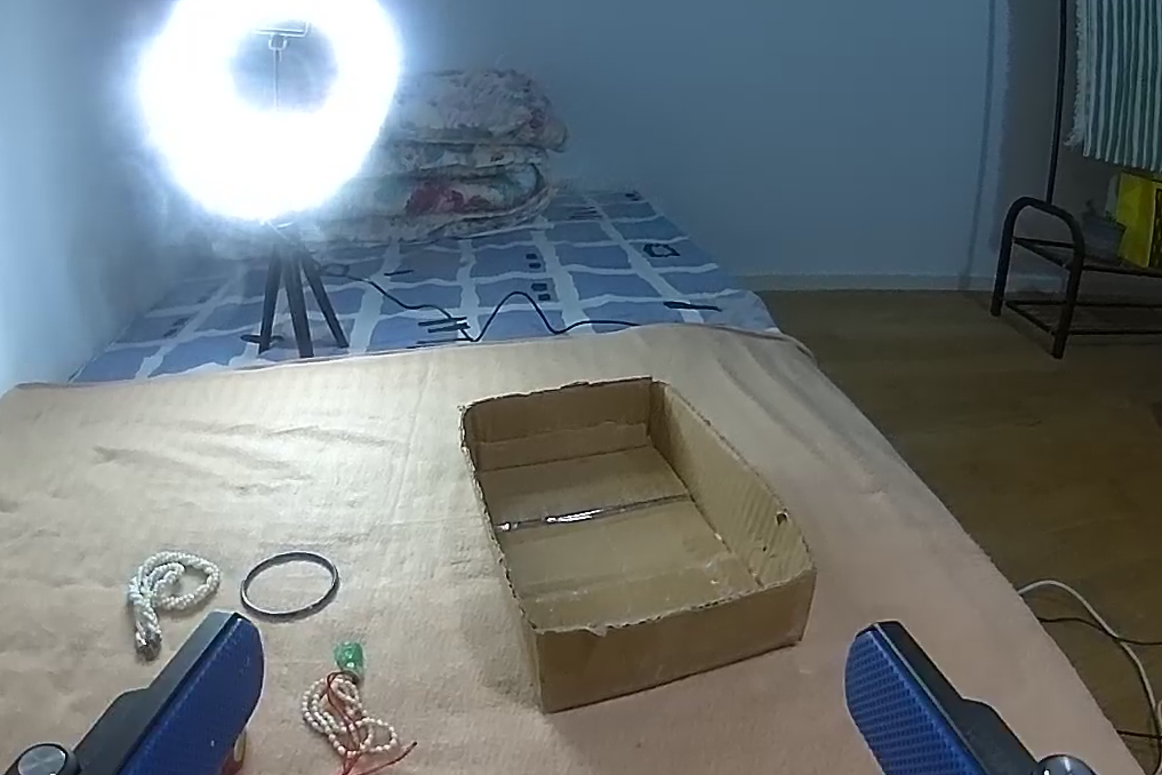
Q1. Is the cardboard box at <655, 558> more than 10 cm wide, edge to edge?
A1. yep

